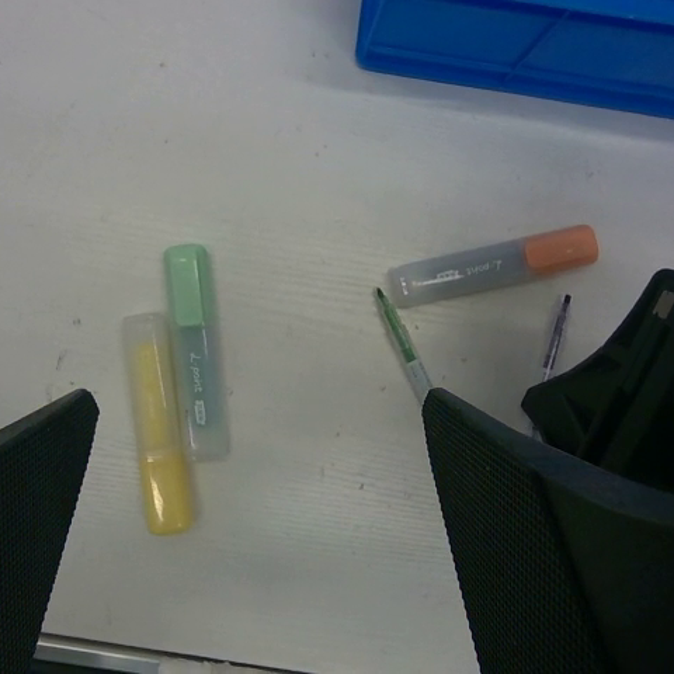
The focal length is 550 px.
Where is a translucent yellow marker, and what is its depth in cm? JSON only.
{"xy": [156, 450], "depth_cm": 28.7}
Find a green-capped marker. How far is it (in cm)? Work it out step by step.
Position in the image: (194, 351)
Opposite edges: (185, 244), (208, 460)
Size in pixels = sqrt((208 - 185)**2 + (460 - 244)**2) = 217 px
Actual size ~ 11.7 cm
Distance from the camera = focal length * actual size / size in pixels = 550 * 11.7 / 217 = 29.7 cm
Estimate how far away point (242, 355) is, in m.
0.306
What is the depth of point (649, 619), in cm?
6.2
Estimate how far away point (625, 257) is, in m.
0.319
